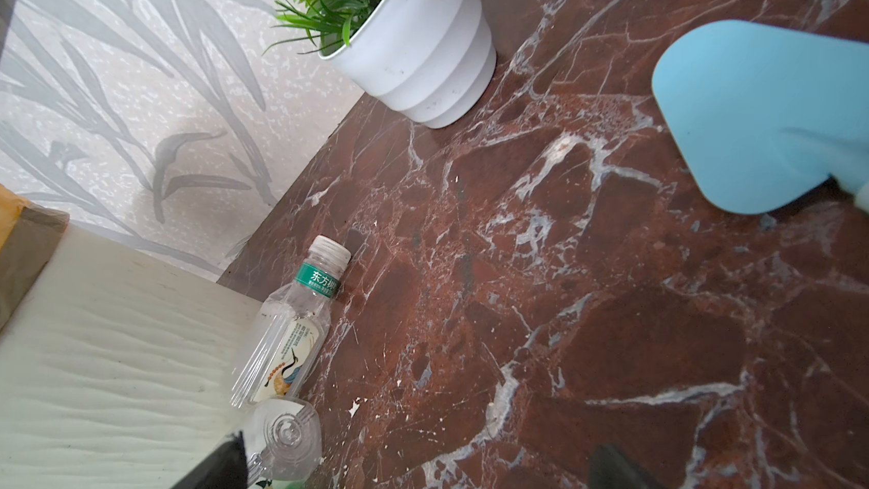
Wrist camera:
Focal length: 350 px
need to line the fingers up with the white-capped bottle at column 286, row 336, which way, left or right?
Horizontally, the white-capped bottle at column 286, row 336 is offset from the gripper to the left.
Give the straight-line distance between the pale green label and the tool tip.
Distance from the claw tips to the pale green label is estimated at 25.6 centimeters.
From the tips of the fingers, how far forward along the approach axis is the white-capped bottle at column 286, row 336?
The approach depth from the fingertips to the white-capped bottle at column 286, row 336 is about 18.6 centimeters.
